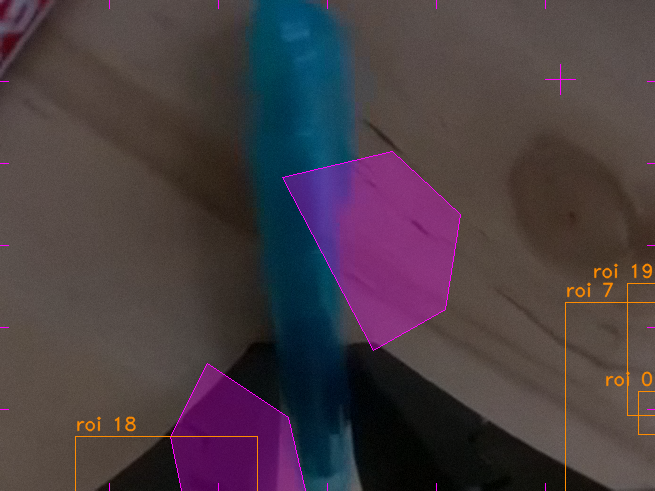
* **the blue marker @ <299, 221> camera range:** 9 centimetres
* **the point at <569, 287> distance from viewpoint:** 10 centimetres
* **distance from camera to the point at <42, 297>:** 9 centimetres
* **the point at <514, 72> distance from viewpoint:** 9 centimetres
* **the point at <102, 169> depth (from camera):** 9 centimetres
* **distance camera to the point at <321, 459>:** 10 centimetres
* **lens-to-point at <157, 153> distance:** 9 centimetres
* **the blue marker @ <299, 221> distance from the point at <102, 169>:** 3 centimetres
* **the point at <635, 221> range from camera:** 10 centimetres
